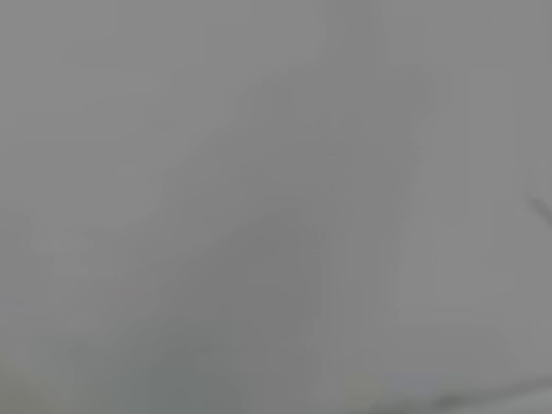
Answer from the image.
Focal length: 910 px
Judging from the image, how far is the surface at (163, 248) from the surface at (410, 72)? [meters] 0.225m
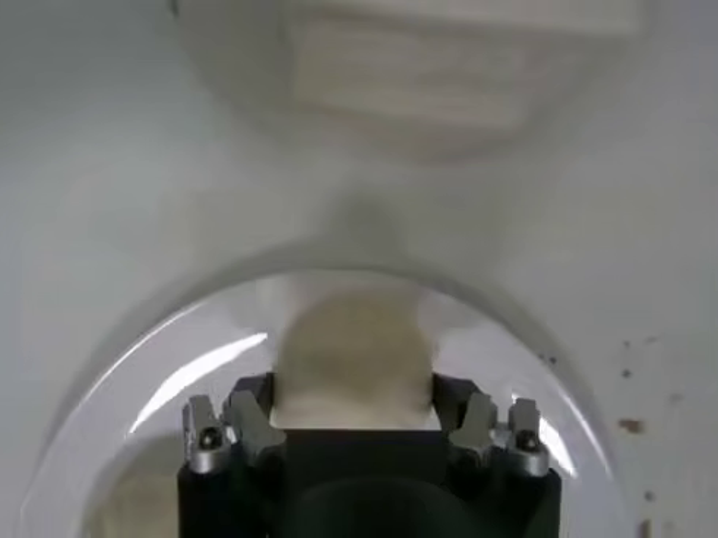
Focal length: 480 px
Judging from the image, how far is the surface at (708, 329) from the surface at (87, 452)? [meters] 0.385m
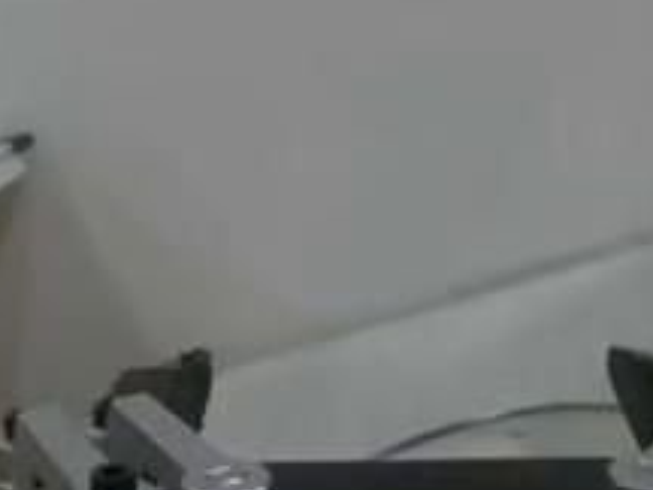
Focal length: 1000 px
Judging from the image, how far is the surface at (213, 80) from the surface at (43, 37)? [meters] 0.131m
